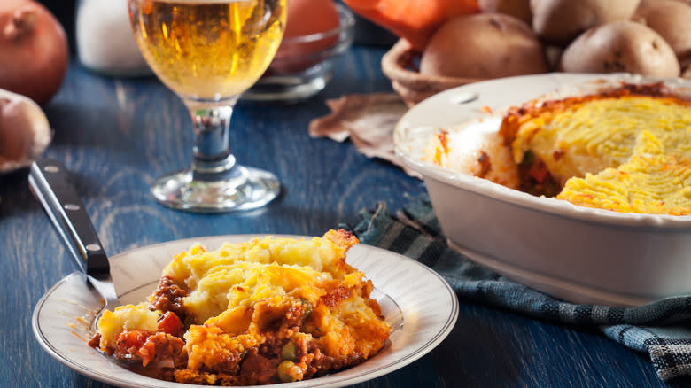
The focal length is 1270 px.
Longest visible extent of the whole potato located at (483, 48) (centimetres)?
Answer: ~7.5 cm
